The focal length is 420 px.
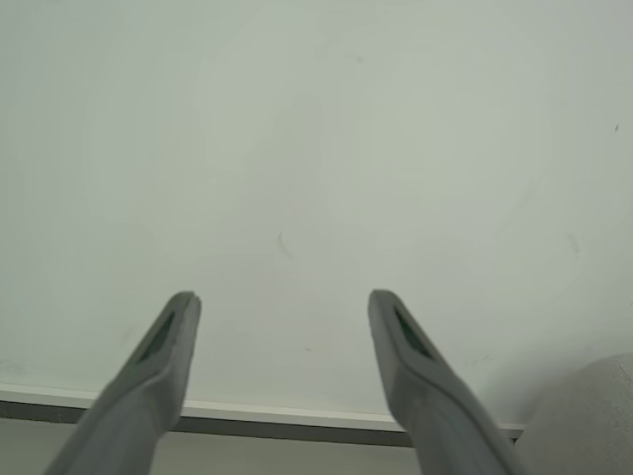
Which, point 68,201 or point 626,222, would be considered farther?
point 626,222

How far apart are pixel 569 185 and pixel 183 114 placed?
0.524 metres

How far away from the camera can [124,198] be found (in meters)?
0.523

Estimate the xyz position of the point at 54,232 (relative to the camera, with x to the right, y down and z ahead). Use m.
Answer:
(-0.347, -0.008, 0.523)

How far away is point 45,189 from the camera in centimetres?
50.2

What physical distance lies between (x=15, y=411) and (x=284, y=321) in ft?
1.546

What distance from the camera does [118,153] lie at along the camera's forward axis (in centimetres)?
50.1

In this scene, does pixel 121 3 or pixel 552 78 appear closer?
pixel 121 3

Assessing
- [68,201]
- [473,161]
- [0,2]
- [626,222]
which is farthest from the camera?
[626,222]

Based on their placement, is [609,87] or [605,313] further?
[605,313]

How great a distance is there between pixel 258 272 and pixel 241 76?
256 mm

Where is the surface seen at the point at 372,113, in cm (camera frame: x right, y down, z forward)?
(6.6, -15.0, 53.4)

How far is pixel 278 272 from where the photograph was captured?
59.8cm

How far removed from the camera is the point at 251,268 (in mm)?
589

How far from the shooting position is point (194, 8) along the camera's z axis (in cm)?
45.8

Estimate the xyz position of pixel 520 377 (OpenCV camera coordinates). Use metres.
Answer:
(0.358, 0.247, 0.753)

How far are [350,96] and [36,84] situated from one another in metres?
0.365

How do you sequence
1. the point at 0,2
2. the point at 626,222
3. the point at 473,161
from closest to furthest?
the point at 0,2 → the point at 473,161 → the point at 626,222

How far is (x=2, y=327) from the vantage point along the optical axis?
1.847 feet

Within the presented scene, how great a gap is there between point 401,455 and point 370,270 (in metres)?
0.384

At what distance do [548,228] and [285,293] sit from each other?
390 millimetres

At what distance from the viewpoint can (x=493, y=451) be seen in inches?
2.52

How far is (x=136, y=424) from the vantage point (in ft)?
0.221
